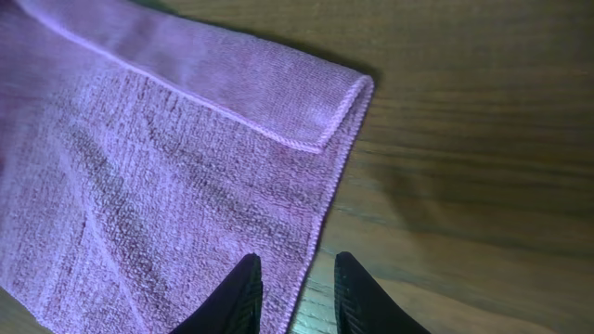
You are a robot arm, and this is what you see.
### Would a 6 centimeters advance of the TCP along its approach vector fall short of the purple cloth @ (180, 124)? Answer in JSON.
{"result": true}

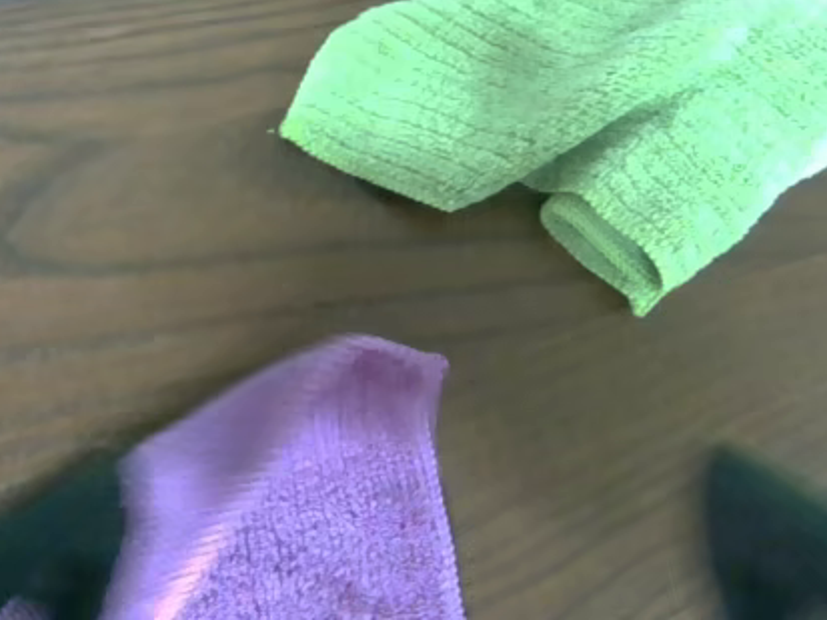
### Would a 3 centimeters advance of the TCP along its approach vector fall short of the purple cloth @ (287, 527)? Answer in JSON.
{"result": true}

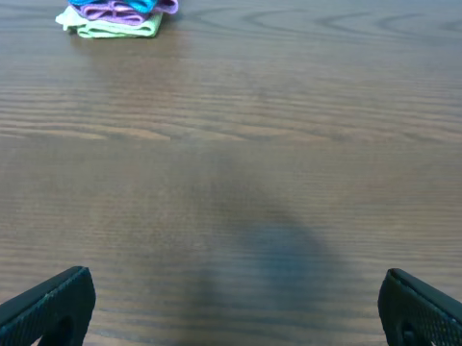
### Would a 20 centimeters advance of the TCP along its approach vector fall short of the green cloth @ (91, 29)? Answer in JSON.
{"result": true}

